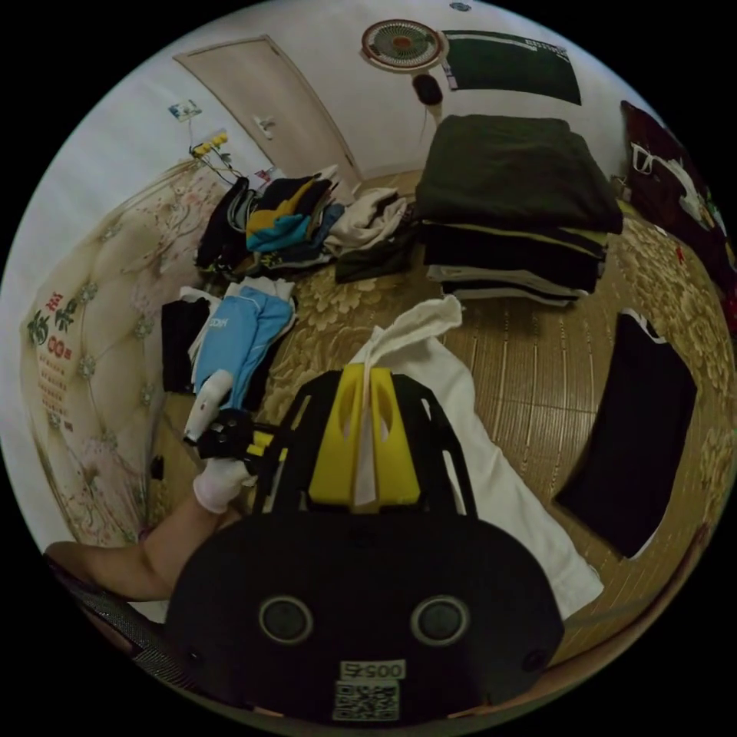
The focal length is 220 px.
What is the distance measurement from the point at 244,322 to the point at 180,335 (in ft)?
1.531

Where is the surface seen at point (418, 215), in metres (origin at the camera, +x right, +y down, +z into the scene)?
(0.073, -0.220, 0.250)

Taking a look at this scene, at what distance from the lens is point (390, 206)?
0.498 meters

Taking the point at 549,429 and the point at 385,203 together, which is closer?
the point at 549,429

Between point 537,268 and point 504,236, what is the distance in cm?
7.9

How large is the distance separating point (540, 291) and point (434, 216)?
25.2cm

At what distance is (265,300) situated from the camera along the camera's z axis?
1.802 ft

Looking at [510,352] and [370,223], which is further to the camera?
[370,223]

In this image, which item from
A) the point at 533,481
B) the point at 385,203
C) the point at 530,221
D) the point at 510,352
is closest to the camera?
the point at 530,221

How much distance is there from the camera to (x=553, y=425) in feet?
0.866

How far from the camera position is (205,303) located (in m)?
0.747

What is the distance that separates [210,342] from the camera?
569mm

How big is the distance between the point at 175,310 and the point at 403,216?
101.3 cm

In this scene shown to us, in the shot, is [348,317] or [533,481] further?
[348,317]

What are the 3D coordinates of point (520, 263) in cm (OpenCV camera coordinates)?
(24.0, -16.9, 25.8)

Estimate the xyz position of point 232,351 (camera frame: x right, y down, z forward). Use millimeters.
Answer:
(-356, -57, 514)

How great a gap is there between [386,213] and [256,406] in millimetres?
632

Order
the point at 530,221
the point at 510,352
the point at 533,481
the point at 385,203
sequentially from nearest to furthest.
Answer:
the point at 530,221 → the point at 533,481 → the point at 510,352 → the point at 385,203

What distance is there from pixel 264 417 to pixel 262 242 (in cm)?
49.3

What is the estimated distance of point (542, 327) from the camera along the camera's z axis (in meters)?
0.325

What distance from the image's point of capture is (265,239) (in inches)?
19.93

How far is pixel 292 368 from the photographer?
537mm

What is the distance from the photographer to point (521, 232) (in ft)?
0.654
